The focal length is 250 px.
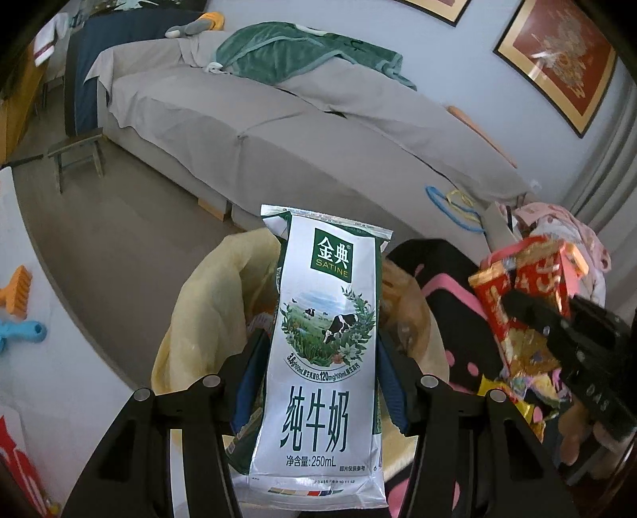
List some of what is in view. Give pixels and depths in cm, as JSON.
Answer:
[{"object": "black-pink bag", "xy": [450, 311], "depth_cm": 28.2}, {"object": "yellow bag", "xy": [207, 303], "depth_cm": 16.2}]

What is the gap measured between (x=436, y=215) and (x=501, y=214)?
0.274 meters

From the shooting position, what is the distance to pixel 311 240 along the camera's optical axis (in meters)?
0.124

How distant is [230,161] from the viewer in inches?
26.12

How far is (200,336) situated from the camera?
0.147 meters

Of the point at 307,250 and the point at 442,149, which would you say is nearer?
the point at 307,250

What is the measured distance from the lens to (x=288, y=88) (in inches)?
37.88

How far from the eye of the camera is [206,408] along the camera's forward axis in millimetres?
61

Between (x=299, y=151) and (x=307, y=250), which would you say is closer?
(x=307, y=250)

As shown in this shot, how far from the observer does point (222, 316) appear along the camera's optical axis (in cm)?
17.6

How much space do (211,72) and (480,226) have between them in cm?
140.8

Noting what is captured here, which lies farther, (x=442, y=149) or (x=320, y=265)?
(x=442, y=149)

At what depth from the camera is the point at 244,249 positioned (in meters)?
0.200

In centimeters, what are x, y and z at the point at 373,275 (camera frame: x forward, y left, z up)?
(12.4, -2.8, -0.3)

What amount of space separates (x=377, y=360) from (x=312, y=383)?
31mm

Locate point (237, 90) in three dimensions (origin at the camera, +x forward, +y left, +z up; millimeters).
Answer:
(785, 344, 752)

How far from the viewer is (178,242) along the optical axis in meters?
0.775
